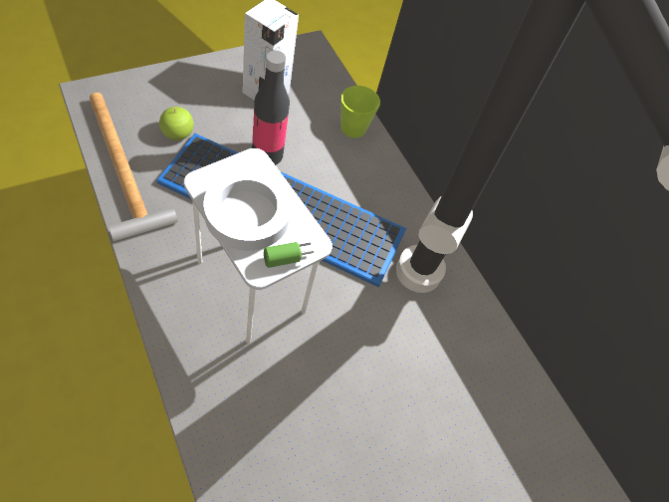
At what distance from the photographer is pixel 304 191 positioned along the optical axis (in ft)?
3.44

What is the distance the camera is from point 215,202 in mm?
741

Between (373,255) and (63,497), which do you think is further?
(63,497)

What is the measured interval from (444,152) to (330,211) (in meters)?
0.49

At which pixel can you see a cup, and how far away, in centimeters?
(359, 104), 115.3 centimeters

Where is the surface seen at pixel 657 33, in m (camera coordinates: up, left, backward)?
(0.191, -0.282, -0.527)

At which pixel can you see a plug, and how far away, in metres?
[285,254], 0.717 metres

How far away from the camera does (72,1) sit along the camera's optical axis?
85.97 inches

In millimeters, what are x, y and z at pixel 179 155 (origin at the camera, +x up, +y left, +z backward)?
(174, 283, -1050)

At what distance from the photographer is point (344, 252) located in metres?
0.99

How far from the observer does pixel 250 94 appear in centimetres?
116.2

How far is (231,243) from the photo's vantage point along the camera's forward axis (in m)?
0.73

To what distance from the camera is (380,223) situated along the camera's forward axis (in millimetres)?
1037

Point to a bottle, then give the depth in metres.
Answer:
(272,110), 0.966 metres

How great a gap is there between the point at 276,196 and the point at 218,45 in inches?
63.94

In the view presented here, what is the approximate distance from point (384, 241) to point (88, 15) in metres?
1.76

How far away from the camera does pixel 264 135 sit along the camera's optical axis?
1018 millimetres

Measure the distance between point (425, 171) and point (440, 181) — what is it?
6.4 centimetres

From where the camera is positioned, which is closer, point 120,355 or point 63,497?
point 63,497

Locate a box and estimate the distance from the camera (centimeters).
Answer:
[264,38], 103.0 centimeters
